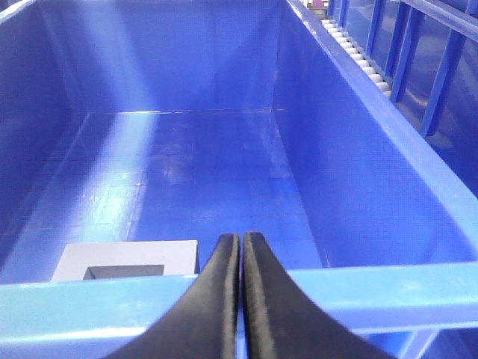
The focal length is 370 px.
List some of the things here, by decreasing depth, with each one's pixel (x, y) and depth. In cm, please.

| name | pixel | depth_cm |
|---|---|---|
| white roller track | [328, 25] | 92.3 |
| blue plastic bin | [121, 120] | 55.6 |
| white box | [179, 256] | 25.0 |

